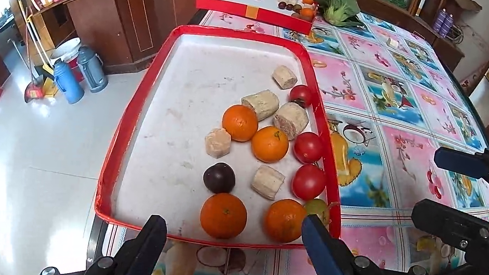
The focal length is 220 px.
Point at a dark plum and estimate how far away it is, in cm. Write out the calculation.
Position in the image: (219, 177)
Opposite edges: (203, 179), (235, 177)
Size in the image = √((235 - 203)² + (179 - 177)²) = 32 px
Actual size ≈ 2.6 cm
Distance from the camera = focal length × actual size / size in the image = 220 × 2.6 / 32 = 17.9 cm
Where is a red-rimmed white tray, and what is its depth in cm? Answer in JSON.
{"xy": [188, 33], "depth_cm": 29.7}
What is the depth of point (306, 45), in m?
0.352
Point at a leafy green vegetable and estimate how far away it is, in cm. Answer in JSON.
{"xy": [336, 6], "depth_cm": 38.4}
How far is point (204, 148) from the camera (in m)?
0.214
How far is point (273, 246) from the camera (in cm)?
14.6
